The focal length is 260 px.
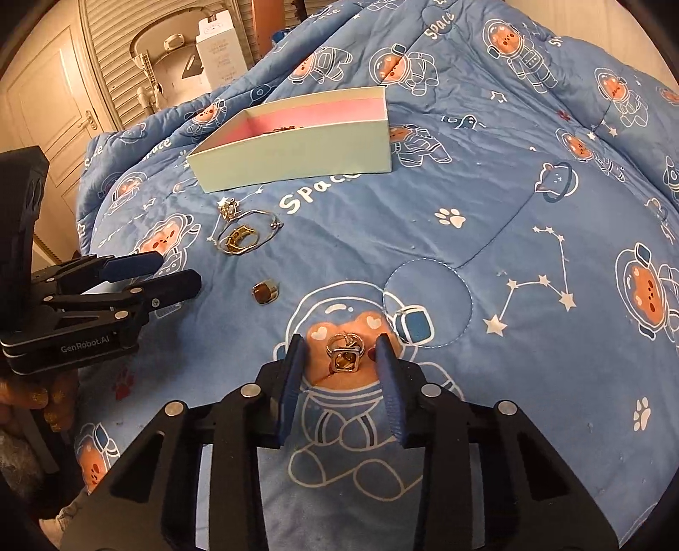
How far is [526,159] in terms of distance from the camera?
0.628 ft

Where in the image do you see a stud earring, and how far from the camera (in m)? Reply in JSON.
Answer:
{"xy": [265, 293], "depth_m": 0.143}

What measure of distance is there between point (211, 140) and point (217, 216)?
0.372 feet

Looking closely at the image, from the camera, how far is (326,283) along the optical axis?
0.146 m

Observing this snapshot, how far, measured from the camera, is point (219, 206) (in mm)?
220

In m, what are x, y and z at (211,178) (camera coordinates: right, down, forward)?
(-0.129, -0.097, 0.232)

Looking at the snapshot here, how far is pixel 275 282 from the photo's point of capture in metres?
0.150

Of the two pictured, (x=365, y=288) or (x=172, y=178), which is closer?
(x=365, y=288)

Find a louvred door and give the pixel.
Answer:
[109,46]

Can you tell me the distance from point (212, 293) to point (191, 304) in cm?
1.7

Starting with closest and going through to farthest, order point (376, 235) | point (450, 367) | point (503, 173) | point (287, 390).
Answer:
point (287, 390)
point (450, 367)
point (376, 235)
point (503, 173)

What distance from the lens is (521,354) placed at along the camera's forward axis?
0.099 m

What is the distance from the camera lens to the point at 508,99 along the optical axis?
25.3 cm

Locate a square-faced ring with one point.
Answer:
[343, 355]

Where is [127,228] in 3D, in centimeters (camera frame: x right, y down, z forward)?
(-25.1, -5.3, 23.2)

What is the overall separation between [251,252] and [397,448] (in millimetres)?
146

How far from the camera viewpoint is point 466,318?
0.120 meters

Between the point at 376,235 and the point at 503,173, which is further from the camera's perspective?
the point at 503,173

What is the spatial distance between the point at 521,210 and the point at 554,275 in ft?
0.203

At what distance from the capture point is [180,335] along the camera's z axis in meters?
0.132
